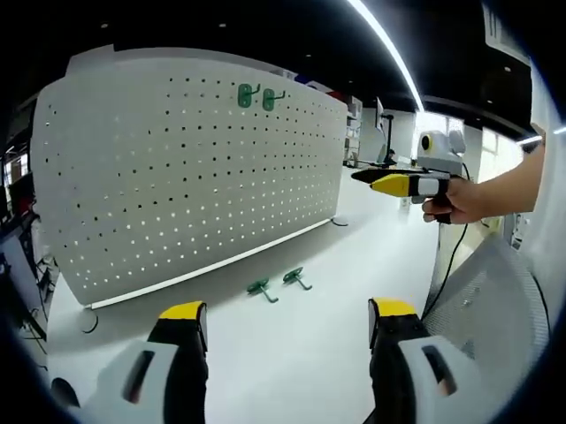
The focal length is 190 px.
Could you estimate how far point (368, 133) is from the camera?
14.950 ft

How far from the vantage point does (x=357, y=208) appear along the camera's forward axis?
71.5cm

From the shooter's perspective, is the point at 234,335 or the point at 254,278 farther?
the point at 254,278

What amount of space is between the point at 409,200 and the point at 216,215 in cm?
83.5

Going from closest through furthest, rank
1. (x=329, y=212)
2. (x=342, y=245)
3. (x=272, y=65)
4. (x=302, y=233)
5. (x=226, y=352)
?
1. (x=226, y=352)
2. (x=342, y=245)
3. (x=302, y=233)
4. (x=329, y=212)
5. (x=272, y=65)

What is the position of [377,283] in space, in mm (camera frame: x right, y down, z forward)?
(179, 133, 319)

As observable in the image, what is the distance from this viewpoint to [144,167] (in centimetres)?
19.8

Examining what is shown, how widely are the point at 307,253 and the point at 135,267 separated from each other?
34.8 centimetres

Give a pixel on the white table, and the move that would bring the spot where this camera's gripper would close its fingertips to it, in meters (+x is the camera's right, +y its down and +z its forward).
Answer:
(300, 353), offset (0.021, 0.126, 0.068)

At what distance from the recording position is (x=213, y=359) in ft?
0.554

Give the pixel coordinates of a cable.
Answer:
(452,256)

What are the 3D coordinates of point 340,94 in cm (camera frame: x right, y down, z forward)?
(138.2, -312.6, 389.1)

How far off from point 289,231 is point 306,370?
33.3cm

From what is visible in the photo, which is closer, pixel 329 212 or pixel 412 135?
pixel 329 212

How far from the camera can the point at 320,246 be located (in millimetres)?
443

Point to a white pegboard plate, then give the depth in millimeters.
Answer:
[176, 168], 233 millimeters

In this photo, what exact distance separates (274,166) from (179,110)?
21.3 centimetres

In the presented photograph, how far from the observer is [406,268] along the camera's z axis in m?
0.360

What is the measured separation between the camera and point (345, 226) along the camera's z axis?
55.7 cm

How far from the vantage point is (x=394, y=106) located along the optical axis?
4163mm
